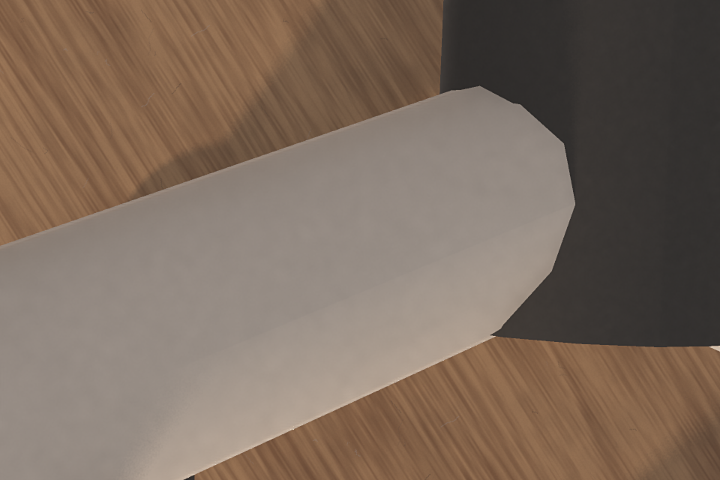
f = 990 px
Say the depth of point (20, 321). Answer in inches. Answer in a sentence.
Point (20, 321) sits about 8.7 inches away.

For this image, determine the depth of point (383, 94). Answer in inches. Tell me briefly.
Looks like 23.6 inches.

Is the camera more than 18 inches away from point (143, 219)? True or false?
false

